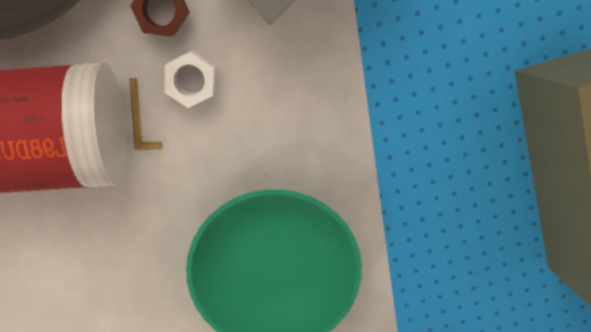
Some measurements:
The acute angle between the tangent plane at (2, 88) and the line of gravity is 38°.
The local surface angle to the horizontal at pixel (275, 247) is 0°.
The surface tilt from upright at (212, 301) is 35°.
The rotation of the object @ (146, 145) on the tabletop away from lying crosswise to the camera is 90°.
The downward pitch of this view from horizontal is 75°.
